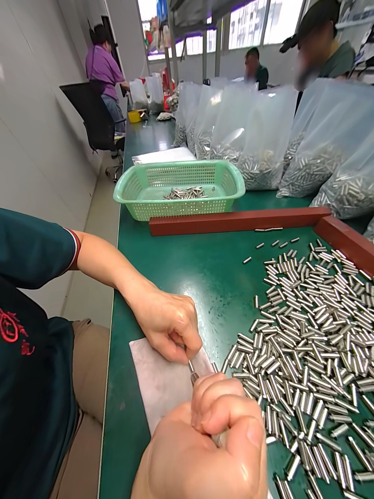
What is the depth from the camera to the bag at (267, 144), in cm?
42.9
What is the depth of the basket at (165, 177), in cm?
43.1
